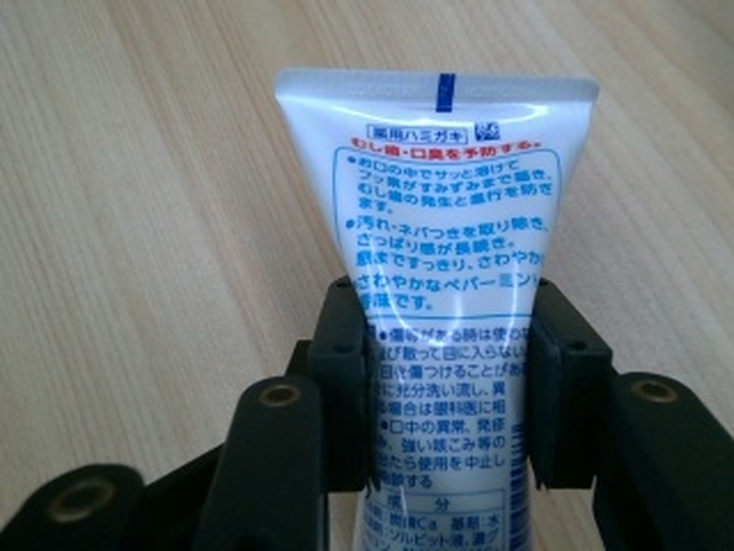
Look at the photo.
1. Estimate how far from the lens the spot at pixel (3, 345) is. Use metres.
about 0.140 m
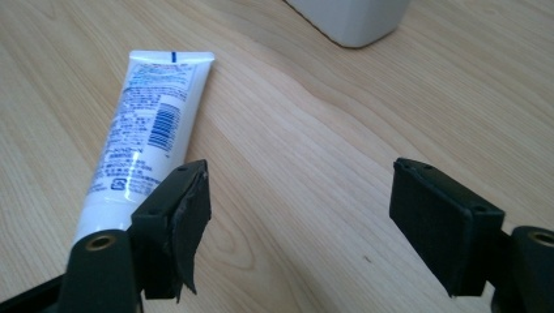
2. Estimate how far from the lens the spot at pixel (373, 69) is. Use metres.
about 0.219 m
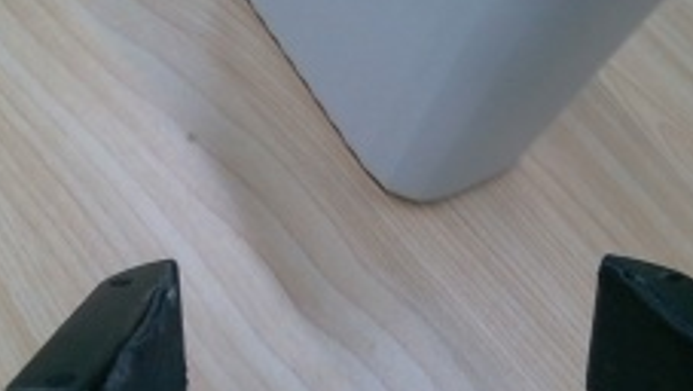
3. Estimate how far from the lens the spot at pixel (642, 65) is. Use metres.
about 0.312 m
